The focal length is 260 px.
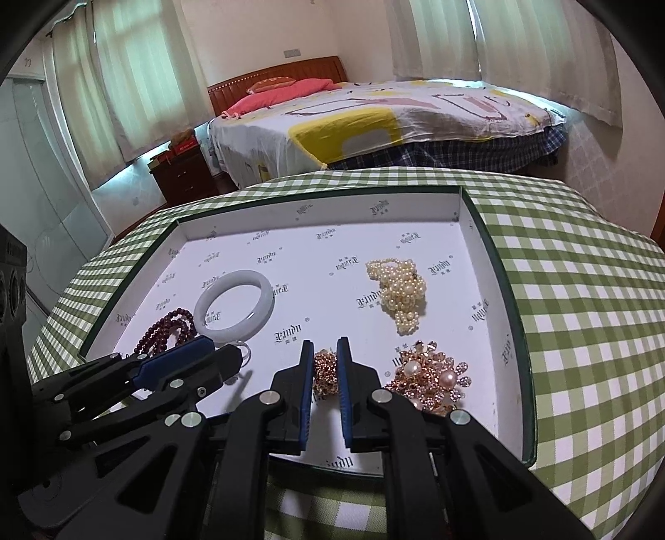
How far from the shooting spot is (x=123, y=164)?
1504 millimetres

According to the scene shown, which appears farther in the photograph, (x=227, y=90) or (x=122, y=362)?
(x=227, y=90)

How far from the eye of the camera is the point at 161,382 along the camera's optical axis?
0.095 metres

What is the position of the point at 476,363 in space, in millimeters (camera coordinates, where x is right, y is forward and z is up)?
(86, 121, -44)

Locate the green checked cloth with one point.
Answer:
(582, 311)

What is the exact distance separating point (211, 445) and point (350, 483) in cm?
7.4

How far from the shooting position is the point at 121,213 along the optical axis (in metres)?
1.828

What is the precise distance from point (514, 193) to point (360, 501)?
15.08 inches

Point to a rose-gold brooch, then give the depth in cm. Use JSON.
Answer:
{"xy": [432, 374], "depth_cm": 11.0}

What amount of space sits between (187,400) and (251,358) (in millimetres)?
74

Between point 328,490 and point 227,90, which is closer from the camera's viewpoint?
point 328,490

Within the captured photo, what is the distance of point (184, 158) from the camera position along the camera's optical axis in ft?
5.297

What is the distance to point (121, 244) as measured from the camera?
40.5cm

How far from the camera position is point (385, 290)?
154 millimetres

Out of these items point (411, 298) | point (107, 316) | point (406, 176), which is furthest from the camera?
point (406, 176)

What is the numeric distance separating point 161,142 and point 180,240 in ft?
7.206

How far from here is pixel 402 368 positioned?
0.124m

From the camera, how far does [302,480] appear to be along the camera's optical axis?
0.100m

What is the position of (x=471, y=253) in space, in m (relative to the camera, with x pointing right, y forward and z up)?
(0.114, 0.172, 0.025)
